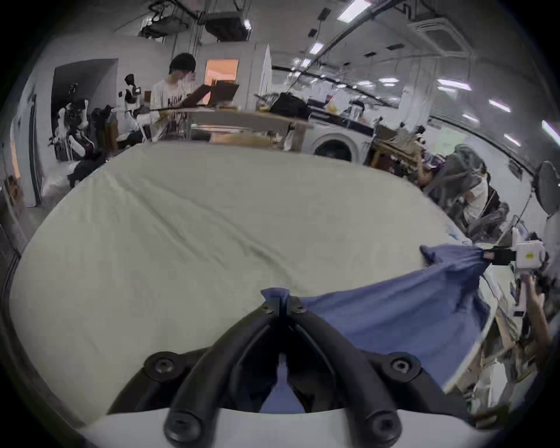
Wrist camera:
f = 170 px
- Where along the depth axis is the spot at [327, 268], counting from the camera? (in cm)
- About 30 centimetres
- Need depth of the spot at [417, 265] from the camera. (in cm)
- About 35 centimetres
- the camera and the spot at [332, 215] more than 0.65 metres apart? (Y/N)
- N
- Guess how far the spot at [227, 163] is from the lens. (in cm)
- About 58 centimetres
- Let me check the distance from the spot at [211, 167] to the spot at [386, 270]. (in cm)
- About 61 centimetres
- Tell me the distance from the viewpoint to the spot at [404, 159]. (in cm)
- About 123 centimetres
